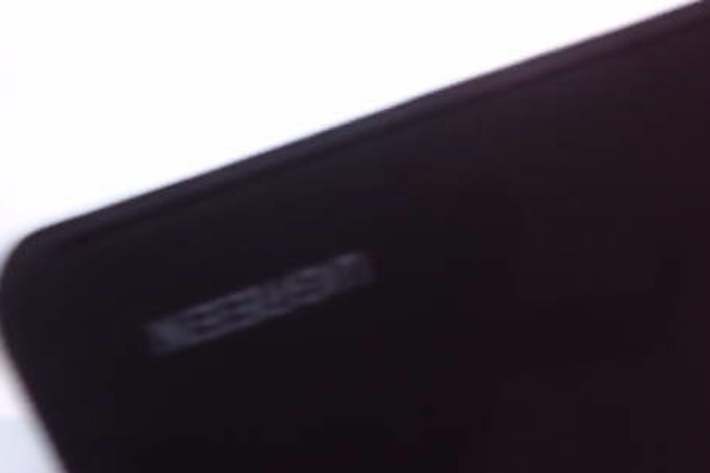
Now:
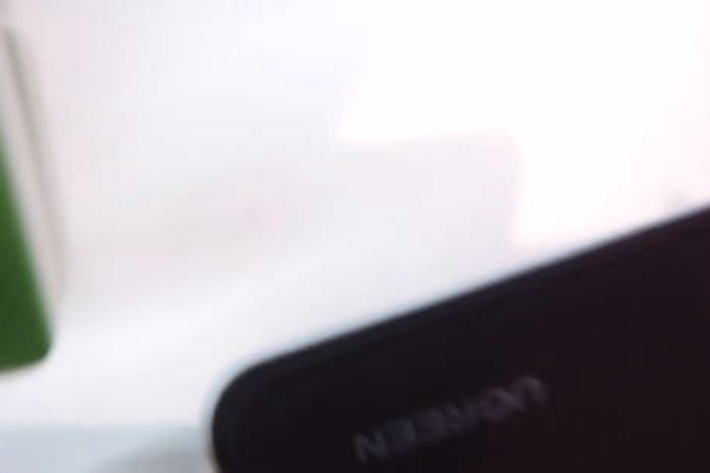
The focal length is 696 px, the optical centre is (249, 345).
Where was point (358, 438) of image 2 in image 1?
[151, 325]
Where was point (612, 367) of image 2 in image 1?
[438, 243]
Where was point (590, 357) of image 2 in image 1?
[411, 229]
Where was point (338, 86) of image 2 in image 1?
out of view
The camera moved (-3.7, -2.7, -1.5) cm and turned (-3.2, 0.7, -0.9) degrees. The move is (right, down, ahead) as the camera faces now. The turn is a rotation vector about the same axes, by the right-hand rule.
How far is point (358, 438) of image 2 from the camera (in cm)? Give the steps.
Same point in image 1: (151, 325)
Lens distortion: small
With the camera's turn undone = (151, 325) rotated by (3.2, -0.7, 0.9) degrees = (143, 284)
Shift in x = 143 - 358 = -215 px
Pixels from centre = 143 - 249 = -106 px
Depth = (focal length · move right - pixels from centre · move ahead) / shift = (696 · (-3.7) - (-106) · (-1.5)) / (-215) = (-2575.2 - 159) / (-215) = -2734.2 / (-215) = 12.7 cm
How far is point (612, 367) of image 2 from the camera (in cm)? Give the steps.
Same point in image 1: (438, 243)
Lens distortion: small
With the camera's turn undone = (438, 243) rotated by (3.2, -0.7, 0.9) degrees = (433, 206)
Shift in x = 433 - 612 = -179 px
Pixels from centre = 433 - 249 = 184 px
Depth = (focal length · move right - pixels from centre · move ahead) / shift = (696 · (-3.7) - 184 · (-1.5)) / (-179) = (-2575.2 - (-276)) / (-179) = -2299.2 / (-179) = 12.8 cm
